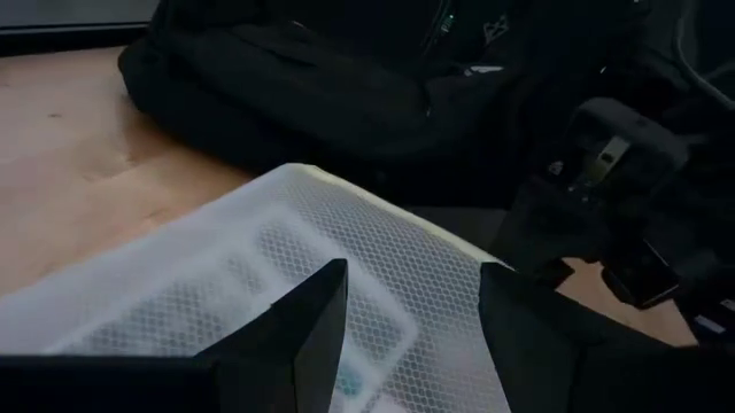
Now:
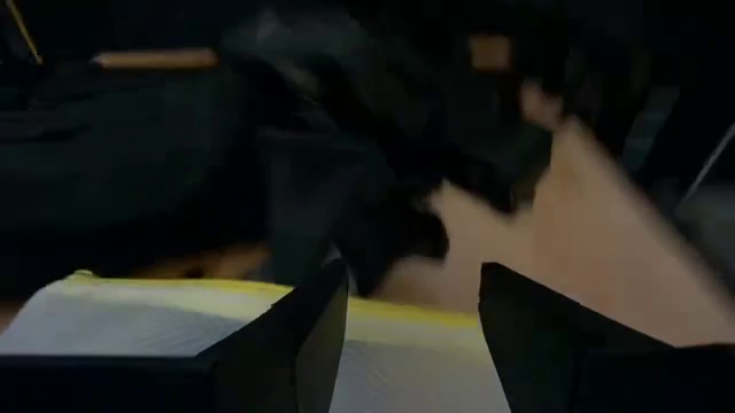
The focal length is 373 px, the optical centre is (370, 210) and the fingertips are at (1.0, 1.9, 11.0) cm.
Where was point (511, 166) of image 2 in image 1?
[685, 275]
